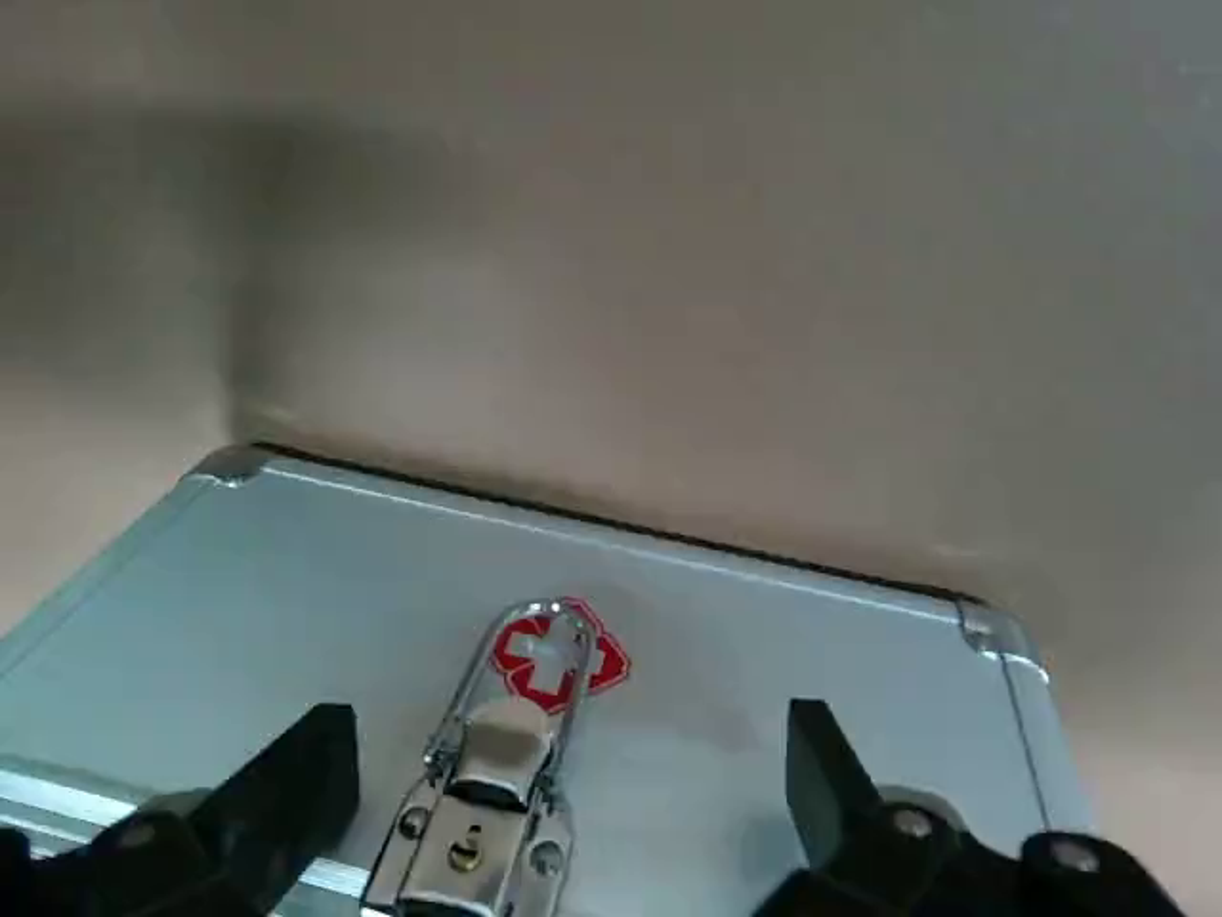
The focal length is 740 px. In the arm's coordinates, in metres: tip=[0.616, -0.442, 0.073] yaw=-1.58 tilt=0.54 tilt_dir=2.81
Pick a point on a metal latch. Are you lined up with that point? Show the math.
Metal latch: at (487, 795)
Going straight down, the gripper lands at: (575, 709)
Offset right in the picture ≈ -0.011 m
Offset up in the picture ≈ 0.004 m
Picture right, in the arm's axes = (cos(yaw), sin(yaw)) = (cos(-1.58), sin(-1.58)) = (-0.009, -1.000)
Picture up, in the arm's axes = (-sin(yaw), cos(yaw)) = (1.000, -0.009)
Move = offset right · picture right + offset up · picture up = -0.011 · (-0.009, -1.000) + 0.004 · (1.000, -0.009) = (0.004, 0.011) m
Target = tip + move = (0.616, -0.442) + (0.004, 0.011) = (0.620, -0.431) m
Distance to move = √(0.004² + 0.011²) = 0.012 m
Lined up (within 0.02 m)? 0.012 < 0.02, so yes
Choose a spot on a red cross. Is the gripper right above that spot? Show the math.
Red cross: at (556, 652)
Going straight down, the gripper lands at: (575, 709)
Offset right in the picture ≈ -0.008 m
Offset up in the picture ≈ -0.002 m
Picture right, in the arm's axes = (cos(yaw), sin(yaw)) = (cos(-1.58), sin(-1.58)) = (-0.009, -1.000)
Picture up, in the arm's axes = (-sin(yaw), cos(yaw)) = (1.000, -0.009)
Move = offset right · picture right + offset up · picture up = -0.008 · (-0.009, -1.000) + (-0.002) · (1.000, -0.009) = (-0.002, 0.008) m
Target = tip + move = (0.616, -0.442) + (-0.002, 0.008) = (0.614, -0.434) m
Distance to move = √((-0.002)² + 0.008²) = 0.008 m
Lined up (within 0.02 m)? 0.008 < 0.02, so yes
